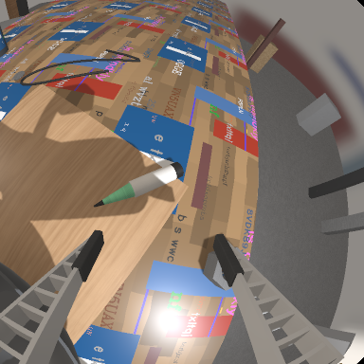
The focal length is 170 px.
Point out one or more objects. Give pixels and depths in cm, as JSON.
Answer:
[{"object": "coin", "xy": [18, 75], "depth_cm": 12.7}, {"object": "marker", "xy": [145, 183], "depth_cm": 14.1}]

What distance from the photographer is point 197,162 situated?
18.3 centimetres

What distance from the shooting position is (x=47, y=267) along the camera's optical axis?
0.10 meters

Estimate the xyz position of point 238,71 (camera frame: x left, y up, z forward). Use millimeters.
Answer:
(-127, 230, 289)

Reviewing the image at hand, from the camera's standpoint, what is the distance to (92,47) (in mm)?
187

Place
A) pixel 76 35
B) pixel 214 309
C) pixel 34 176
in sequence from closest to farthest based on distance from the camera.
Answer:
pixel 34 176
pixel 214 309
pixel 76 35

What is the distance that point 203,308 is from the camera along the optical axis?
0.14 m

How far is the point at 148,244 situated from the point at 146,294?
4.9cm

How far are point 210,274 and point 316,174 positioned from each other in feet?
9.10

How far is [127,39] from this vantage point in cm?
21.7

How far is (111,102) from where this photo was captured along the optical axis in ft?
0.55

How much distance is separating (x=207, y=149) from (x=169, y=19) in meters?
0.41

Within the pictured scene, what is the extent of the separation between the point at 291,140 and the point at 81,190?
2489 mm

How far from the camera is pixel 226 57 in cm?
29.8

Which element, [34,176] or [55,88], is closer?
[34,176]

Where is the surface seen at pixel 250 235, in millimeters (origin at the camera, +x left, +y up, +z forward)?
(-83, -63, 183)

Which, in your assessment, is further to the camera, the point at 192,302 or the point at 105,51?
the point at 105,51

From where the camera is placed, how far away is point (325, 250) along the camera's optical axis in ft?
5.62
